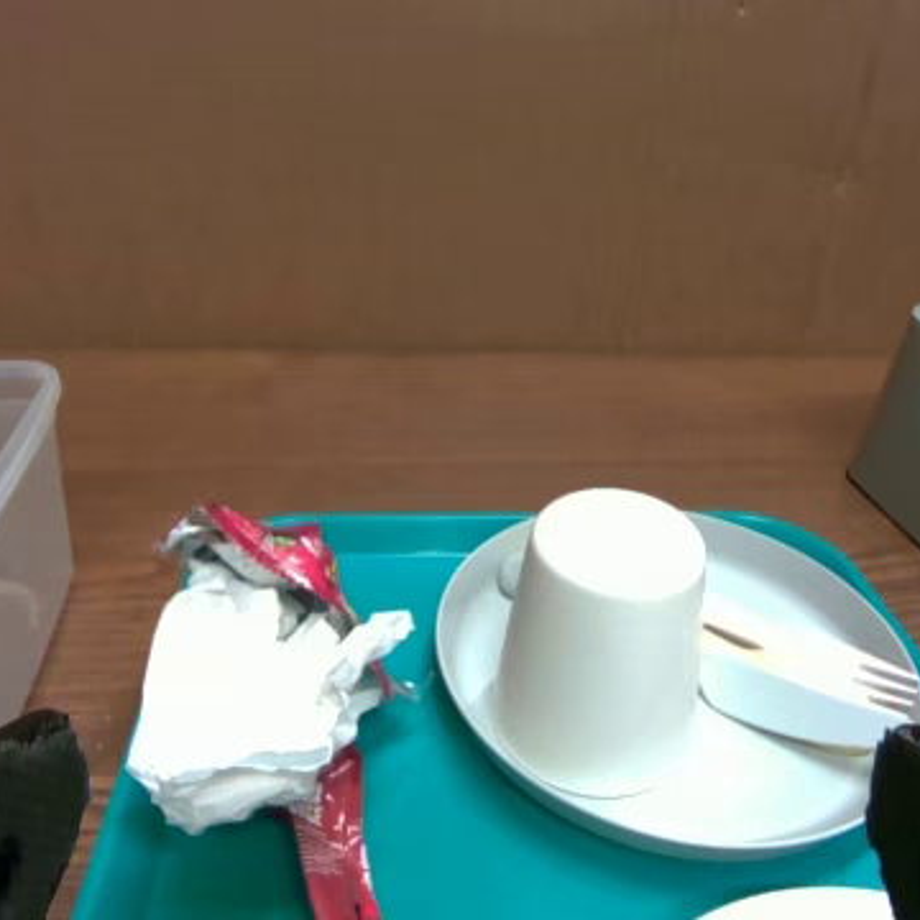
- Tell me how long the cup is, end to end. A rough figure will do. Spell it out.
- Ten centimetres.
- Hey, how wide's the cup? A rough figure will do. Spell it out.
- Six centimetres.
